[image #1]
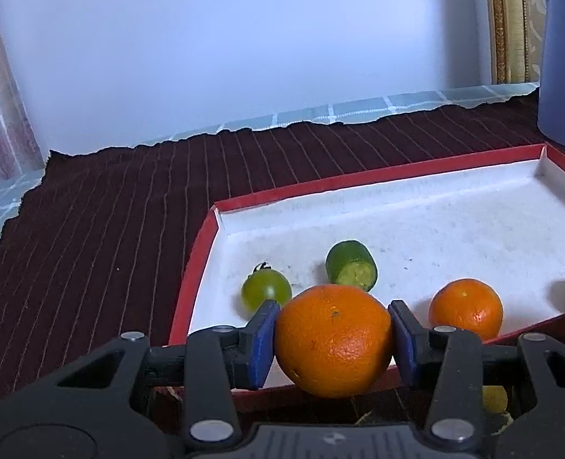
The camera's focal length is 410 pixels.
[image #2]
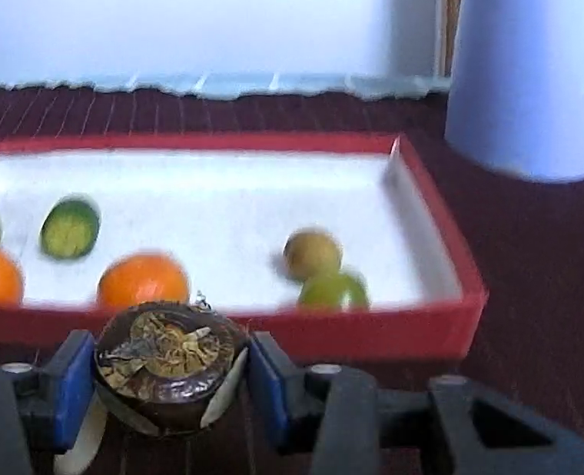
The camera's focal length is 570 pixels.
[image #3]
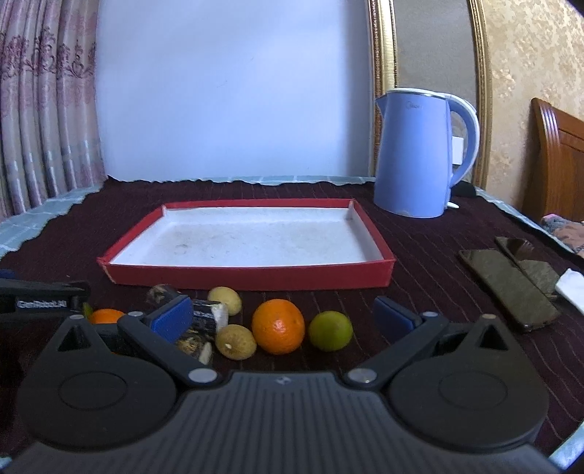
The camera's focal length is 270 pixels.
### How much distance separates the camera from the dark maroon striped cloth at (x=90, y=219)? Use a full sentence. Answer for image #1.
The image puts the dark maroon striped cloth at (x=90, y=219) at a depth of 0.470 metres.

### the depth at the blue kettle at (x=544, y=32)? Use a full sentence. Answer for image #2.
The blue kettle at (x=544, y=32) lies at roughly 0.401 metres from the camera.

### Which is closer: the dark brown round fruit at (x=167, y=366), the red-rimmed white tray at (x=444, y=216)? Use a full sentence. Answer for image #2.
Between the dark brown round fruit at (x=167, y=366) and the red-rimmed white tray at (x=444, y=216), the one that comes first in depth is the dark brown round fruit.

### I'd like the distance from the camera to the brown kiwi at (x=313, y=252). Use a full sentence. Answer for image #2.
From where the picture was taken, the brown kiwi at (x=313, y=252) is about 0.294 metres away.

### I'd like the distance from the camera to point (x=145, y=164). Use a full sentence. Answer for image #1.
Point (x=145, y=164) lies at roughly 0.578 metres from the camera.

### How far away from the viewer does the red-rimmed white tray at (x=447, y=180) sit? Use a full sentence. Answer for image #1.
From where the picture was taken, the red-rimmed white tray at (x=447, y=180) is about 0.345 metres away.

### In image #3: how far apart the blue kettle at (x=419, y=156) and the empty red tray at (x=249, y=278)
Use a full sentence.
The 3D distance between the blue kettle at (x=419, y=156) and the empty red tray at (x=249, y=278) comes to 0.367 metres.

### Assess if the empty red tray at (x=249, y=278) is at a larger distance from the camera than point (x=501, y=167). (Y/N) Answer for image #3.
N

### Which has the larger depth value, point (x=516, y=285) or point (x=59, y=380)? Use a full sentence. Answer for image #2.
Between point (x=516, y=285) and point (x=59, y=380), the one lying at greater depth is point (x=516, y=285).

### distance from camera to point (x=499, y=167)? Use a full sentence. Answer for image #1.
The image puts point (x=499, y=167) at a depth of 0.338 metres.

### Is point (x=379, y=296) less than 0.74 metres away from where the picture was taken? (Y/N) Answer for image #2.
Y

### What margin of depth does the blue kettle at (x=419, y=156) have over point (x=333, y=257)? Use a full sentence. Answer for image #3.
The front-to-back separation from point (x=333, y=257) back to the blue kettle at (x=419, y=156) is 0.093 metres.

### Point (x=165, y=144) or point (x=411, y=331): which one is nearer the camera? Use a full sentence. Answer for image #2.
Of point (x=165, y=144) and point (x=411, y=331), nearest the camera position is point (x=411, y=331).

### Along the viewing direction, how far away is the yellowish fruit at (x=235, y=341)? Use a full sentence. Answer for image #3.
Relative to the camera, the yellowish fruit at (x=235, y=341) sits at a depth of 0.187 metres.

